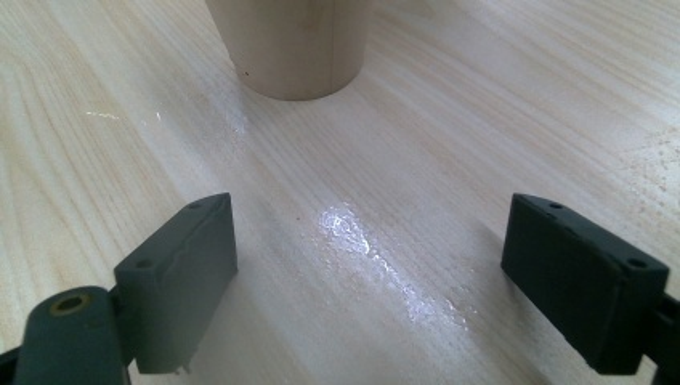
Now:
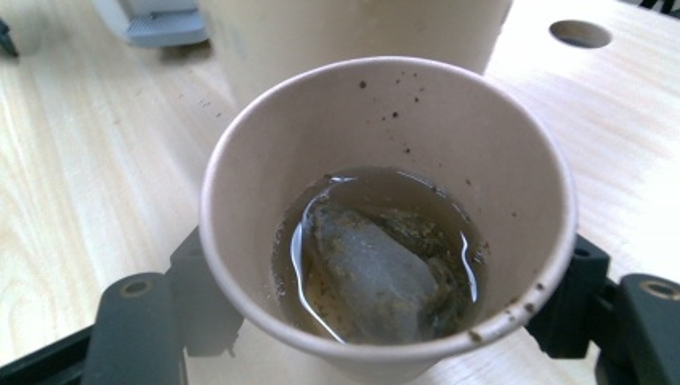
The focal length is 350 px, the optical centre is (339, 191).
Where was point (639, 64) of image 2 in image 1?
out of view
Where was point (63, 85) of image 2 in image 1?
out of view
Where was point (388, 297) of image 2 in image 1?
out of view
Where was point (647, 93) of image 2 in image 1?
out of view
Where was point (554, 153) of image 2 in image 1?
moved
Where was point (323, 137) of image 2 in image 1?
out of view
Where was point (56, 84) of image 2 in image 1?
out of view
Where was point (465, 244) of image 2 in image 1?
out of view
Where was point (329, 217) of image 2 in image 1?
out of view
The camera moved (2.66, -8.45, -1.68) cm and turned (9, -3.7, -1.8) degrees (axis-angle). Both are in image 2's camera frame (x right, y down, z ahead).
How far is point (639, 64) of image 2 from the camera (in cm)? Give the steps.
In image 1: out of view, so can't triangulate
Depth by eye ≈ 27.5 cm
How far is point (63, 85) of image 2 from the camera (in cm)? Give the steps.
In image 1: out of view, so can't triangulate
Depth by eye ≈ 29.2 cm
